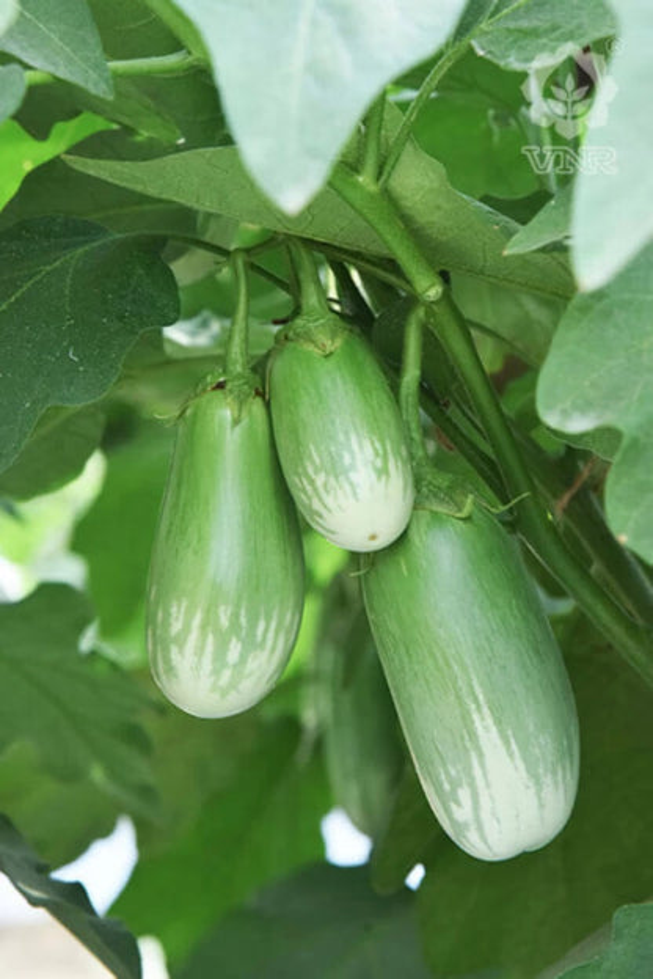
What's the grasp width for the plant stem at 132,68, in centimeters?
0.7 cm.
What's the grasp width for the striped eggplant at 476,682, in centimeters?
5.9 cm.
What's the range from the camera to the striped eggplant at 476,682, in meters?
0.801 m.
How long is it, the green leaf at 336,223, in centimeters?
18.5 cm.
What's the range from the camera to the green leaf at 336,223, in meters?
0.841 m.
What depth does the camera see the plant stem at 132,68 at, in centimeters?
82.9 cm.
